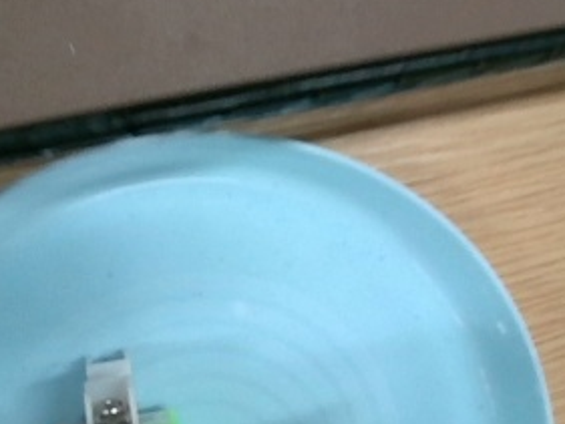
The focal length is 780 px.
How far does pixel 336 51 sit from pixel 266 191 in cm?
19.0

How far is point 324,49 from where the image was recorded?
370 millimetres

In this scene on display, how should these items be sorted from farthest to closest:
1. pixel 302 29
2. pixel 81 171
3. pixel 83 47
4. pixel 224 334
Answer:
pixel 302 29 > pixel 83 47 > pixel 224 334 > pixel 81 171

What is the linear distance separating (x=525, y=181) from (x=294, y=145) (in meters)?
0.08

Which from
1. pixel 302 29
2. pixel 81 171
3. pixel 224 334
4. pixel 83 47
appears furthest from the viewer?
pixel 302 29

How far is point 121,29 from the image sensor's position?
34.6 centimetres

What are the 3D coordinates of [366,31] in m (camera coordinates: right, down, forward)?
(0.040, -0.088, 0.375)

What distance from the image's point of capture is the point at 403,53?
0.38 meters

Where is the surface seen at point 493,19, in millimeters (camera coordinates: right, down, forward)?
(106, -97, 392)

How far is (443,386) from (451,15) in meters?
0.22

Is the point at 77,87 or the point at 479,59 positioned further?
the point at 77,87

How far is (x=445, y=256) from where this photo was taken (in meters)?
0.21

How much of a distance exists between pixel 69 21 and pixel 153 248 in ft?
0.60

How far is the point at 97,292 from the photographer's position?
19.3cm

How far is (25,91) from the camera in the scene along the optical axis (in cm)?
33.8

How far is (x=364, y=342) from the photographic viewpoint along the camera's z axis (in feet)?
0.70

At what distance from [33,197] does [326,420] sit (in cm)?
9.8

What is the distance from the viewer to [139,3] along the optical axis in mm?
346

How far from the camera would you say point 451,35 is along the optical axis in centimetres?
38.7

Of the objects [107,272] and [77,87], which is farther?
[77,87]

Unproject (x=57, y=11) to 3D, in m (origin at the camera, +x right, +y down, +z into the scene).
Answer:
(-0.100, -0.089, 0.338)

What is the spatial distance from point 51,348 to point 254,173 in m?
0.07

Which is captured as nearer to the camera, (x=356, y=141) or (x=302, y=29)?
(x=356, y=141)
